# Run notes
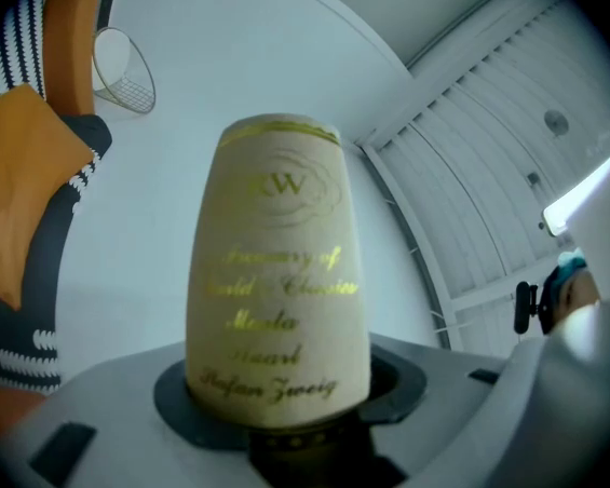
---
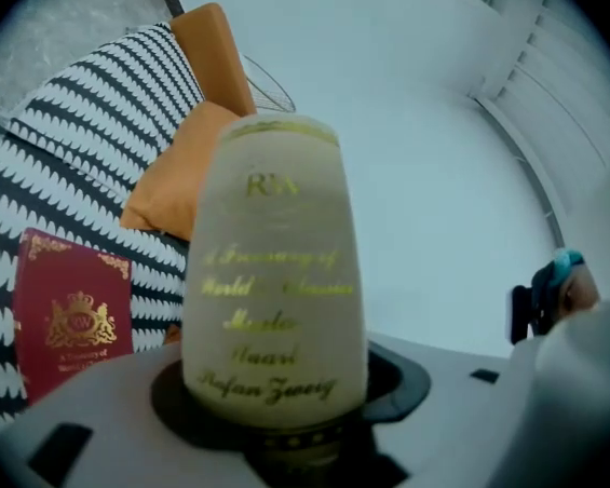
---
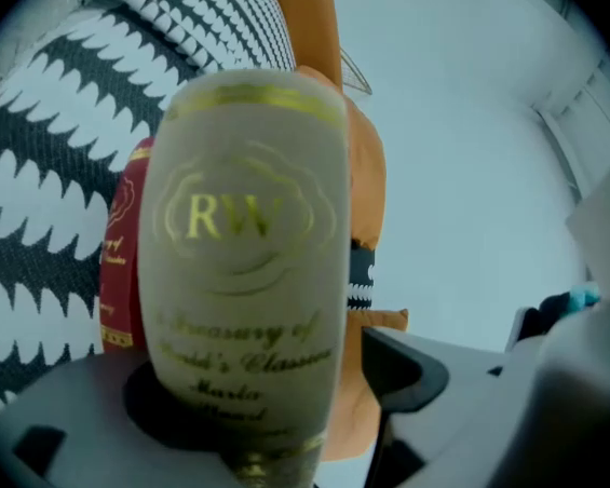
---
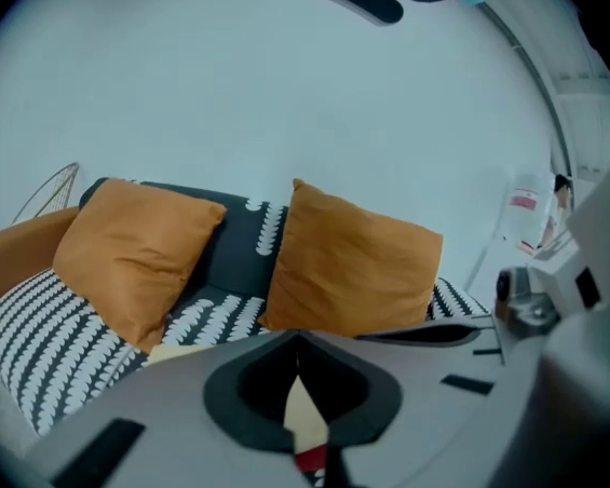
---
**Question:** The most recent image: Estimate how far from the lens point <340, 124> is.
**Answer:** 0.46 m.

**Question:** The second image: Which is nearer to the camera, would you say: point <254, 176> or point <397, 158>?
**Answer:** Point <254, 176>.

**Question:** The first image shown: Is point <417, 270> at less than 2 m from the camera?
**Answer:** Yes.

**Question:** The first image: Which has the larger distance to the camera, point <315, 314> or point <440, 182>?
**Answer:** Point <440, 182>.

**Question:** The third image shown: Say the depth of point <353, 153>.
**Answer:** 0.32 m.

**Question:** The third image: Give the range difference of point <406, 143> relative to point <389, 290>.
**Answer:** 0.12 m.

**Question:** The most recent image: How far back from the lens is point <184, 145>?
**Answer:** 0.43 m.

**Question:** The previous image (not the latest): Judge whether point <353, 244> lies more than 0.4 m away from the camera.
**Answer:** Yes.

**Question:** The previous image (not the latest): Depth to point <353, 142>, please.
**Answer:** 0.32 m.

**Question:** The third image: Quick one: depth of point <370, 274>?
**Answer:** 0.49 m.

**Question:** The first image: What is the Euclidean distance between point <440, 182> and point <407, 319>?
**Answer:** 1.31 m.

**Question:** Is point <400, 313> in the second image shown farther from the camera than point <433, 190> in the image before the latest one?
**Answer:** No.

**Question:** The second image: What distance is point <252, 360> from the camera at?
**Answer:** 0.05 m.

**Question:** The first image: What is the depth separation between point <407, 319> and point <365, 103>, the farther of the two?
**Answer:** 0.37 m.

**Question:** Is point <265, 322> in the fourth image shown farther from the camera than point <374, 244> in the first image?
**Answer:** No.

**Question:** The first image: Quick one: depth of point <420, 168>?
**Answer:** 1.42 m.

